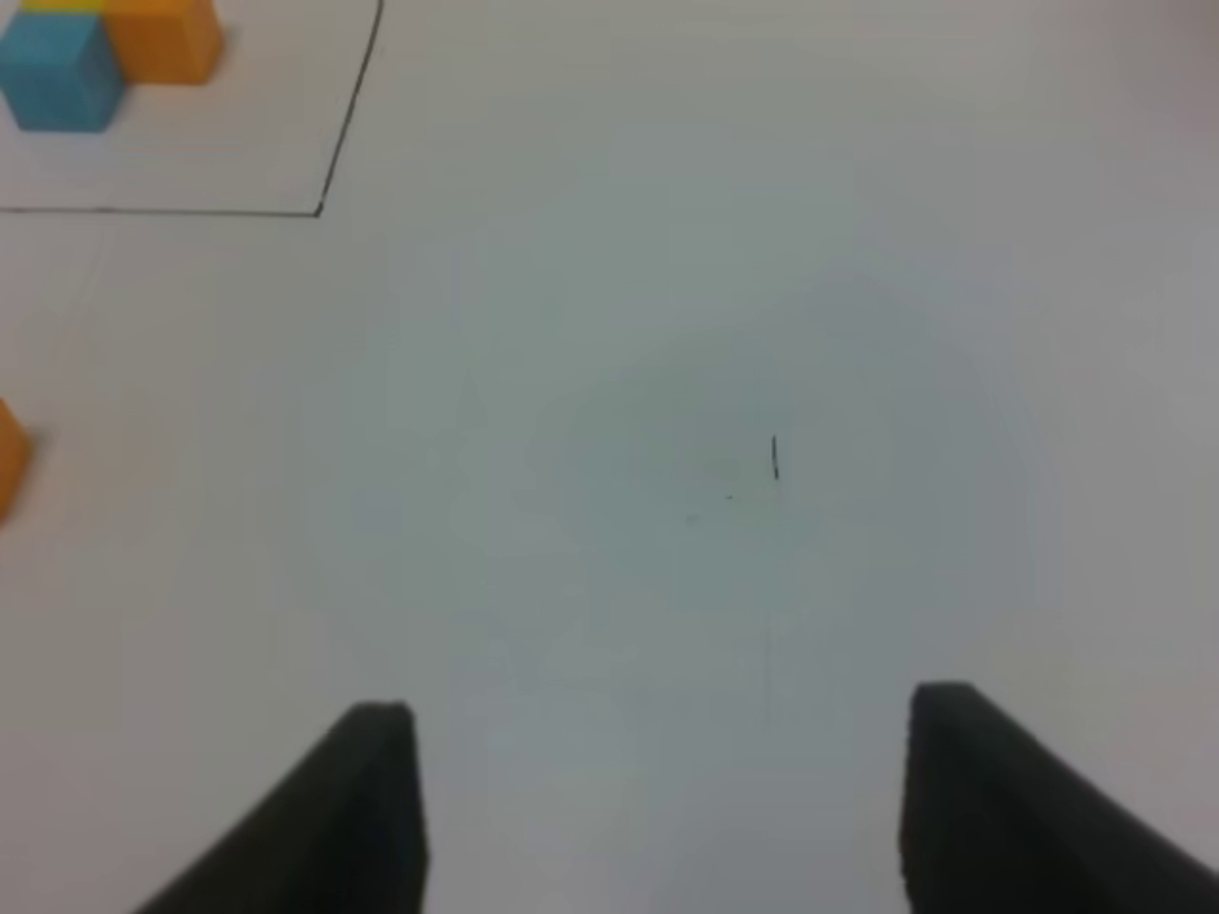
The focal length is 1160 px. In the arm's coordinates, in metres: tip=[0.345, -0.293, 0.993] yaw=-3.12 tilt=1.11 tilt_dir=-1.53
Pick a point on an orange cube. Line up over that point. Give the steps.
Orange cube: at (10, 457)
Going straight down, the gripper lands: below the picture
Error right in the picture ~ -0.220 m
Error up in the picture ~ 0.229 m
Picture right, in the arm's axes = (cos(yaw), sin(yaw)) = (cos(-3.12), sin(-3.12)) = (-1.000, -0.022)
Picture up, in the arm's axes = (-sin(yaw), cos(yaw)) = (0.022, -1.000)
Move = error right * picture right + error up * picture up = -0.220 * (-1.000, -0.022) + 0.229 * (0.022, -1.000) = (0.225, -0.224) m
Target = tip + move = (0.345, -0.293) + (0.225, -0.224) = (0.570, -0.517) m
Length of the move = sqrt(0.225**2 + (-0.224)**2) = 0.317 m
Already lined up (within 0.02 m)? 0.317 >= 0.02, so no
